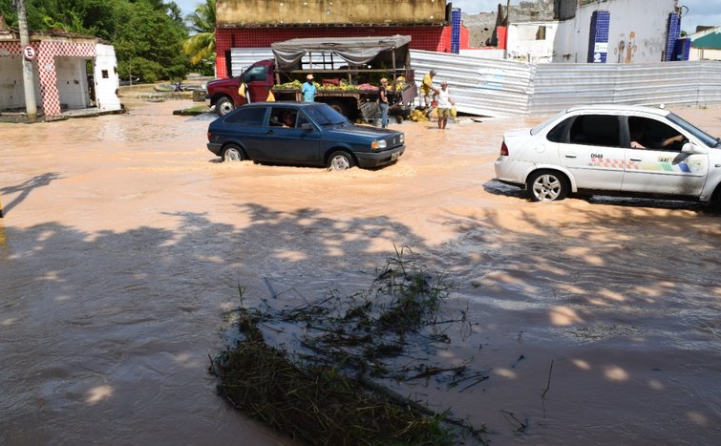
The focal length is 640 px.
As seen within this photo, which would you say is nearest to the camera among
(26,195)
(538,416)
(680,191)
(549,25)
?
(538,416)

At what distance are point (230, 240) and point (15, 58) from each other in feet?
88.1

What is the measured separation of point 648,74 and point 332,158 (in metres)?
18.5

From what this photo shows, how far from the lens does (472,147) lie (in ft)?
55.5

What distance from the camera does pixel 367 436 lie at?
3.56 meters

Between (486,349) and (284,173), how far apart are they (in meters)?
8.55

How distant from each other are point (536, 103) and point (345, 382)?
2174 cm

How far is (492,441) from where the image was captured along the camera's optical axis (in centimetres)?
372

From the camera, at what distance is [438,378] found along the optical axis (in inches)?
175

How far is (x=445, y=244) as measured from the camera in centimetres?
790

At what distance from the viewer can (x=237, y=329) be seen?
17.5ft

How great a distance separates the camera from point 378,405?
3796mm

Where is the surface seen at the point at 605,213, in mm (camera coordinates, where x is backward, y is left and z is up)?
(-9298, -3586, 139)

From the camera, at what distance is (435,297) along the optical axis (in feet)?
19.1

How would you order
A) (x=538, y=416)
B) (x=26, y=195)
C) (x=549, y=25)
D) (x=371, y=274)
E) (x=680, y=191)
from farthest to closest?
(x=549, y=25) → (x=26, y=195) → (x=680, y=191) → (x=371, y=274) → (x=538, y=416)

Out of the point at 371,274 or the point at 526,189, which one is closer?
the point at 371,274

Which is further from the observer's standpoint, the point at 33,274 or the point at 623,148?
the point at 623,148

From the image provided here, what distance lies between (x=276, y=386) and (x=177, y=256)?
3775mm

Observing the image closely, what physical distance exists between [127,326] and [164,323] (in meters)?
0.31

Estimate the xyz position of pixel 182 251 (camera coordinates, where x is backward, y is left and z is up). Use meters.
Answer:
(-7.68, 2.14, -0.35)

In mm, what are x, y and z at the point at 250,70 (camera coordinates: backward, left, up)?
(-22547, 3878, 5394)

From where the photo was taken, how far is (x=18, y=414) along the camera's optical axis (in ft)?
13.4

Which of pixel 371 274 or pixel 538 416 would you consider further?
pixel 371 274
